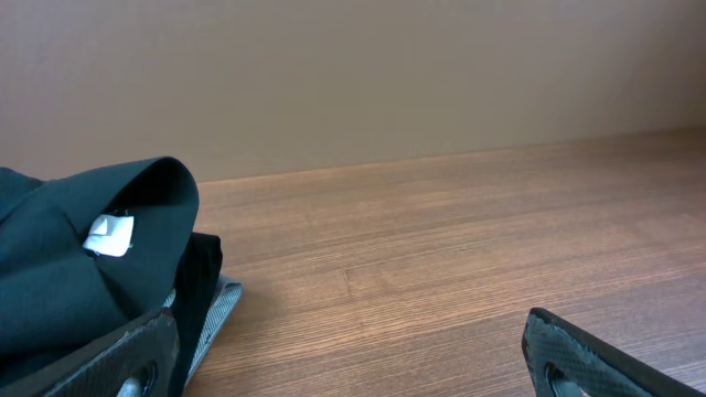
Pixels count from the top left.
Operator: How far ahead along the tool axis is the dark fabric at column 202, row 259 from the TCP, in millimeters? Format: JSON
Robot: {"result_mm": 181}
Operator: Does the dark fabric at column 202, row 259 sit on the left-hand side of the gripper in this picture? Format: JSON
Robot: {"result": true}
